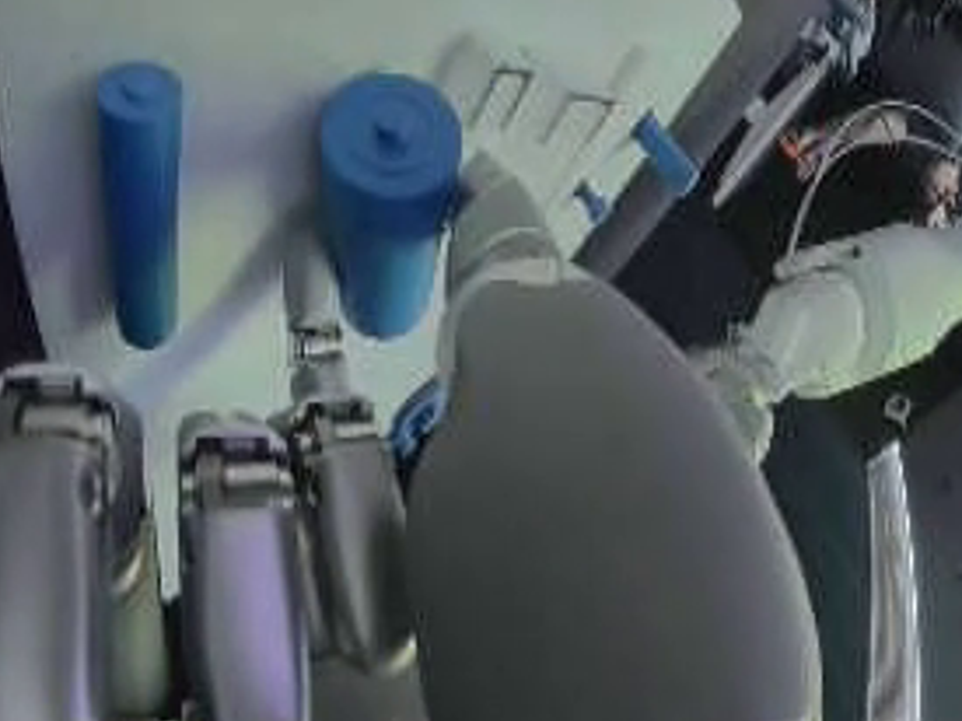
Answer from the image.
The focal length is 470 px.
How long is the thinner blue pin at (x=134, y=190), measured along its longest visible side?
4.9 centimetres.
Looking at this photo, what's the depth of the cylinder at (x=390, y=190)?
10.0 centimetres.
